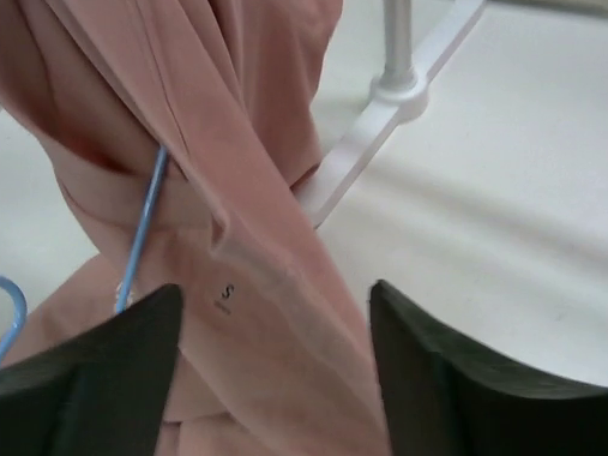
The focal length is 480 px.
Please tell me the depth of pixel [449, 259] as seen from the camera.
Roughly 37.3 cm.
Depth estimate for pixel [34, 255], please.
Roughly 47.7 cm.
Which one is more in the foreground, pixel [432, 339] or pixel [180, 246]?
Pixel [432, 339].
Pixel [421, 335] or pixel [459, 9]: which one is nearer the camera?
Pixel [421, 335].
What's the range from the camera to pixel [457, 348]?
Roughly 9.1 cm.
